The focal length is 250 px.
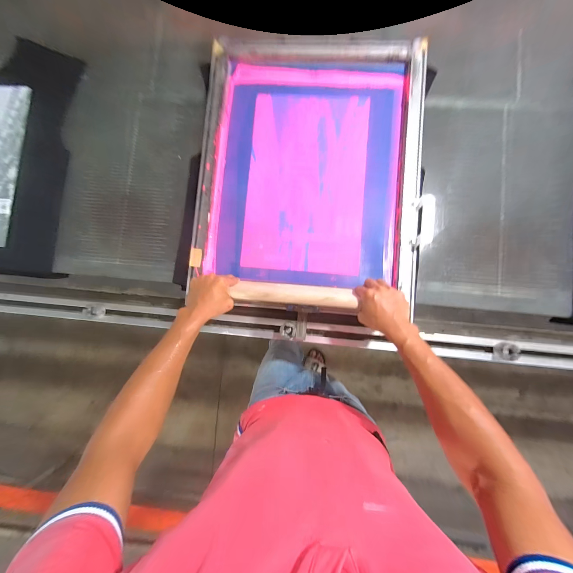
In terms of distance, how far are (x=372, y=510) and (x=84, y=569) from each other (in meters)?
0.235

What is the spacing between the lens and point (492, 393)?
4.167 feet

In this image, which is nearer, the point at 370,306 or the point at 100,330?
the point at 370,306

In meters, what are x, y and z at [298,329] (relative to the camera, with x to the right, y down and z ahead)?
(0.031, 0.106, 0.608)

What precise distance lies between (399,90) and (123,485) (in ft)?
3.145

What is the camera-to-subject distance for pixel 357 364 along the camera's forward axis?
4.496 feet

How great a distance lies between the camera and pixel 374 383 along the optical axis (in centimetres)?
134.5

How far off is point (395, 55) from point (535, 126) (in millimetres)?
389

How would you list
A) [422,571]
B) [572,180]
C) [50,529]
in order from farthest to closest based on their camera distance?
[572,180], [50,529], [422,571]

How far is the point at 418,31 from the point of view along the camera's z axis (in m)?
0.653

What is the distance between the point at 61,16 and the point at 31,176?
0.503 m

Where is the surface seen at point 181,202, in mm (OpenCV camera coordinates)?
(-290, -232, 680)

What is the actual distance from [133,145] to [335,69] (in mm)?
599

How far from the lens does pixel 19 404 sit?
1.359 metres

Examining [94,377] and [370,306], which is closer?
[370,306]

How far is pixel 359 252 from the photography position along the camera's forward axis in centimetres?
64.2

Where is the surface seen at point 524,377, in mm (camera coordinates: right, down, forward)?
(1184, 453, 1223)

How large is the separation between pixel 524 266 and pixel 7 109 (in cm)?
150.2

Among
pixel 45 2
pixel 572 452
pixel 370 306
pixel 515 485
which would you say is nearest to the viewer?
pixel 515 485

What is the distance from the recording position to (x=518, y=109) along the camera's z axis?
0.617 meters

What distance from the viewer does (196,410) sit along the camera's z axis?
136.2cm

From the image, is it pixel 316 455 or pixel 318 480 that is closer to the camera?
pixel 318 480

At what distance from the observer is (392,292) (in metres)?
0.502
